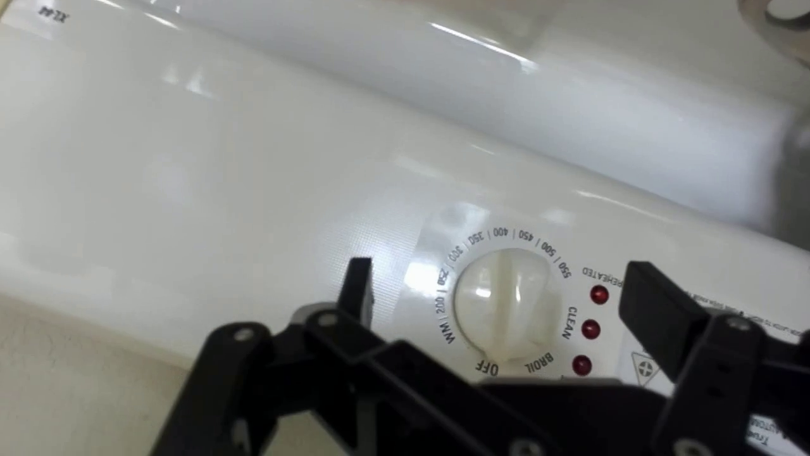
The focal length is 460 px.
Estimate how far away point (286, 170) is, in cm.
22.6
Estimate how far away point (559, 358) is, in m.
0.223
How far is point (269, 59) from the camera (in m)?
0.235
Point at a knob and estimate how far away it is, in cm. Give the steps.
Pixel: (504, 306)
Edges: (495, 250), (514, 358)
Span in the image = sqrt((514 - 495)**2 + (358 - 250)**2) = 110 px
True span ~ 5.1 cm
Depth = focal length * true span / span in the image = 460 * 5.1 / 110 = 21.3 cm
